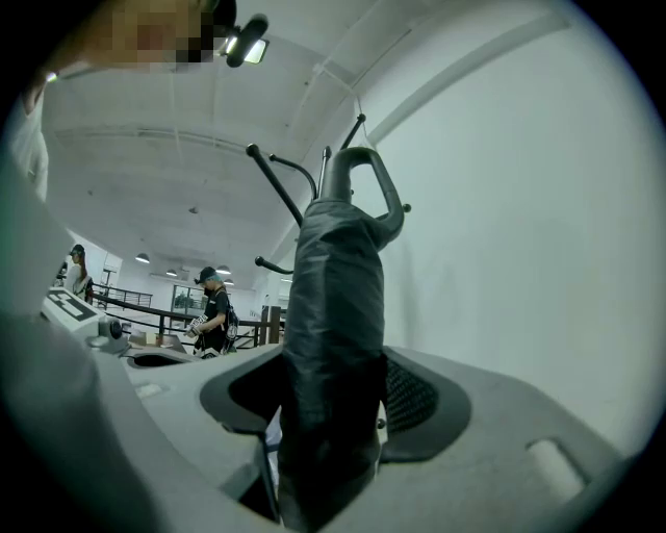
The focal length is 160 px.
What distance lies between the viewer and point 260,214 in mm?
3874

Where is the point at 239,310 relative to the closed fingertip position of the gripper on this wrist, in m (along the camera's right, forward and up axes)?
(-3.411, 4.982, -1.586)

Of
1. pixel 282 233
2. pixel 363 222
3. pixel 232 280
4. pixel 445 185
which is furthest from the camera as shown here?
pixel 232 280

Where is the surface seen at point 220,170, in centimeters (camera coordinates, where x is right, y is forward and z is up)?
(-219.0, 235.3, 183.0)

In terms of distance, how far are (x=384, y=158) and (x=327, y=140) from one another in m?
1.172

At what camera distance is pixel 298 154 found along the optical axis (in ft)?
6.849

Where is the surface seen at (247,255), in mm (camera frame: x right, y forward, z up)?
(-3012, 5030, 344)

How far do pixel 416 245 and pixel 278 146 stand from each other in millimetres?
2565

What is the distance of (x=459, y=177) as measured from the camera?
14.34 inches

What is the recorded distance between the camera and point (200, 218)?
3.424 metres

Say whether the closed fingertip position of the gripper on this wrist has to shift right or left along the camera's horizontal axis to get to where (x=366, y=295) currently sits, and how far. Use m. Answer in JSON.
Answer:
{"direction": "right", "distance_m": 0.027}

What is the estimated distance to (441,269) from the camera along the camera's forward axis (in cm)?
38.7

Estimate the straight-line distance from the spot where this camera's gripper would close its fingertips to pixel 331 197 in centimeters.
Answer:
10.7

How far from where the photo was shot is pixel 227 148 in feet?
6.125

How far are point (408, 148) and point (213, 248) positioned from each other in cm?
593.2

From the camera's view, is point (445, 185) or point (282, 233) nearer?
point (445, 185)

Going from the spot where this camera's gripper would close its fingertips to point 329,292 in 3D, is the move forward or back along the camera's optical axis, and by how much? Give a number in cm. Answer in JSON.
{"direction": "back", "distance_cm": 2.0}

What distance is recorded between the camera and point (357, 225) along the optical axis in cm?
10.0

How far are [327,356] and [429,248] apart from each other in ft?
1.541

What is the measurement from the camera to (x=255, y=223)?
4.103m

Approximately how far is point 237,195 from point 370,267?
408.0cm

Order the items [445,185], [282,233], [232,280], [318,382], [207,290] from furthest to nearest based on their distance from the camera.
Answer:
1. [232,280]
2. [282,233]
3. [207,290]
4. [445,185]
5. [318,382]

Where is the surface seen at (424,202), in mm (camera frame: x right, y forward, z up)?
(303, 469, 213)

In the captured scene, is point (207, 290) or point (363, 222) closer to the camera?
point (363, 222)

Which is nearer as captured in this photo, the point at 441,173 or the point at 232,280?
the point at 441,173

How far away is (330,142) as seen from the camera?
1.341 metres

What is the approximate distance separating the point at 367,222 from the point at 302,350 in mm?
90
